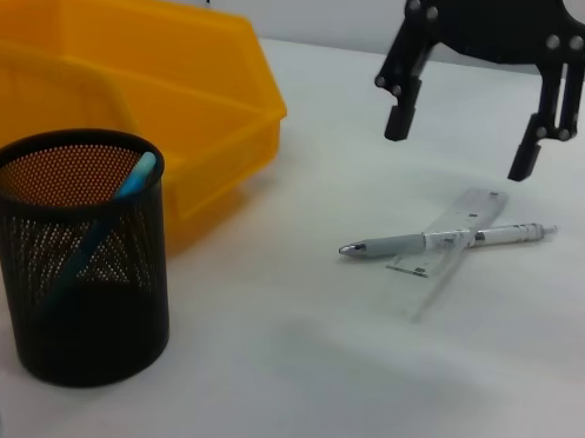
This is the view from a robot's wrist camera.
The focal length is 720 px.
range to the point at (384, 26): 83 cm
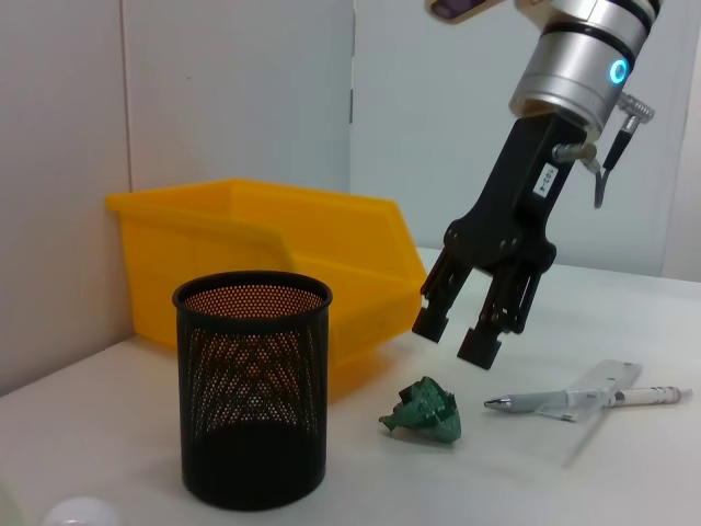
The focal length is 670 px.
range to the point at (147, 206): 50 cm
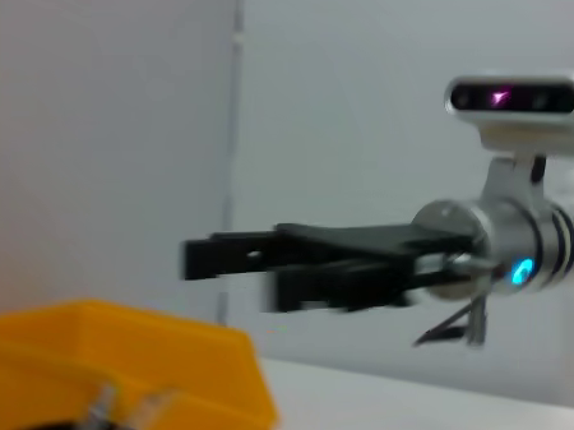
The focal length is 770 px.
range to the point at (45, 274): 68 cm
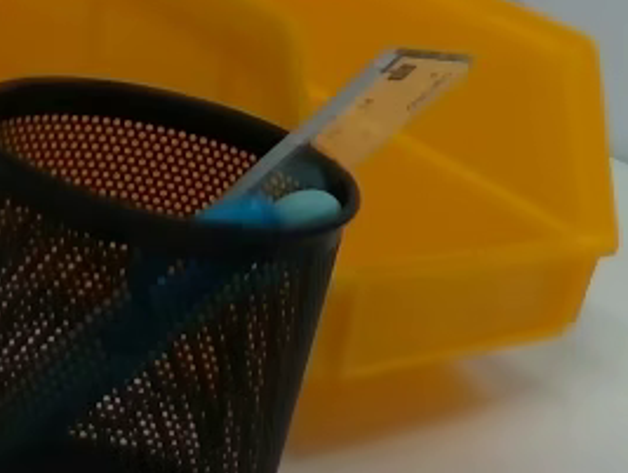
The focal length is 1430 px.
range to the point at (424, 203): 52 cm
